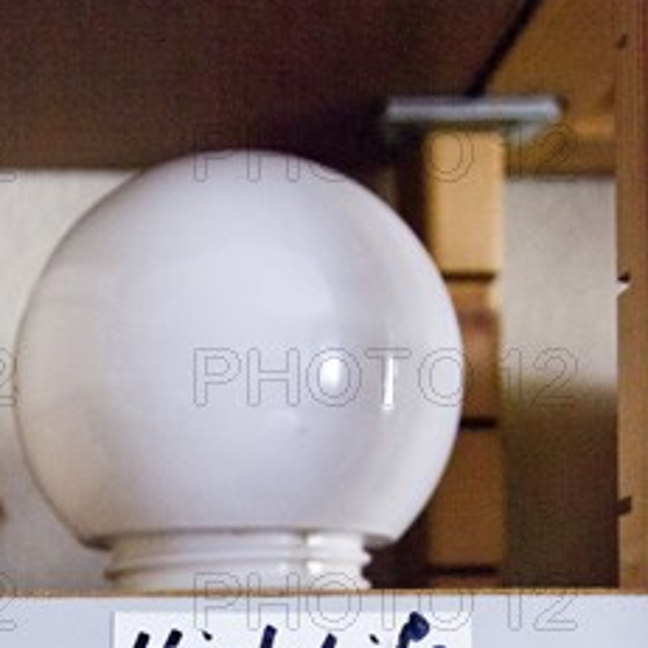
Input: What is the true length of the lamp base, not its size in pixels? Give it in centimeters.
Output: 7.8 centimeters
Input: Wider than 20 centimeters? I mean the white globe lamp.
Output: no
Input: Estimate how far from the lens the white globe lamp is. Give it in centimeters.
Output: 65.9 centimeters
